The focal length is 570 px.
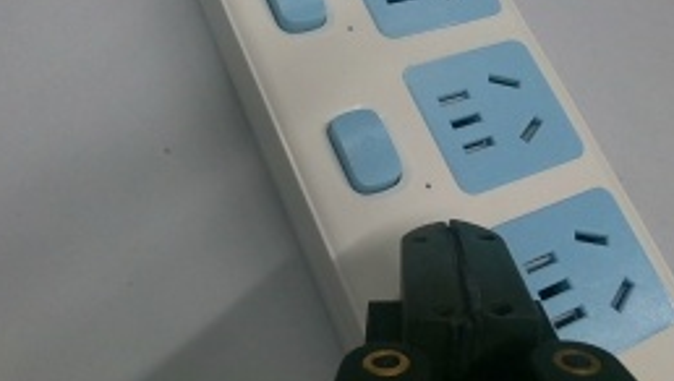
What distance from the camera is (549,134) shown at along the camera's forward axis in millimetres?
128

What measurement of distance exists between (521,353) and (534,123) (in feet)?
0.24

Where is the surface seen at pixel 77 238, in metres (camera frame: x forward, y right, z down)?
(0.135, -0.059, 0.011)

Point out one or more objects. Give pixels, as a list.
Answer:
- strip (390, 246)

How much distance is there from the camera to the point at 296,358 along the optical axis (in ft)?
0.42

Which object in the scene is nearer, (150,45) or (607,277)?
(607,277)

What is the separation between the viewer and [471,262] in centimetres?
8.5

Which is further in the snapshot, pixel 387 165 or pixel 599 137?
pixel 599 137

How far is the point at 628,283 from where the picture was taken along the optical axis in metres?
0.12

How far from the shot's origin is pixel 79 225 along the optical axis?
13.6 cm

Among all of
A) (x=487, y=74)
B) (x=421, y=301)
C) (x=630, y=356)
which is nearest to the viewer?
(x=421, y=301)

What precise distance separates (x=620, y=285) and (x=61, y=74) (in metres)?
0.14

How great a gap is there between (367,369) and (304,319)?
6.6 centimetres

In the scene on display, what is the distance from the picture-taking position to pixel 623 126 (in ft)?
0.55

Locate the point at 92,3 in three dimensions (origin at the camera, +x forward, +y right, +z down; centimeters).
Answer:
(16.2, -6.5, -5.0)

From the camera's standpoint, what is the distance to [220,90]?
15.6cm

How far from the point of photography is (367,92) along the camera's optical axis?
0.13 m

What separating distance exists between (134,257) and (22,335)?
0.03 metres
